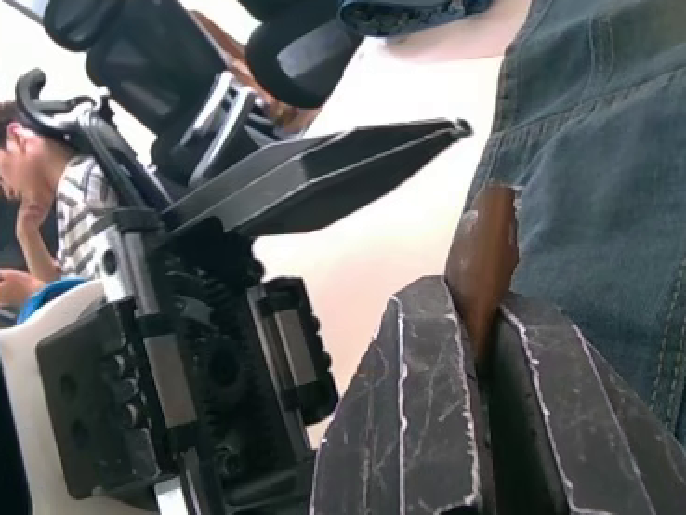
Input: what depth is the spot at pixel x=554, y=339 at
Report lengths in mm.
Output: approx. 76mm
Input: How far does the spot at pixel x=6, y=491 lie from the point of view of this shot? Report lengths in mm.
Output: approx. 147mm
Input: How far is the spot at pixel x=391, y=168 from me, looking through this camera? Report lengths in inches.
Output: approx. 6.2in
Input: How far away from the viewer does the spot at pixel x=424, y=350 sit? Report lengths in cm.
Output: approx. 7.5cm
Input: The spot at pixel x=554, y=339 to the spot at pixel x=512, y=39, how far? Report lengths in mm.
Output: approx. 410mm
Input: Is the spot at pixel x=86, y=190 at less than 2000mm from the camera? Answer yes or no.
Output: yes
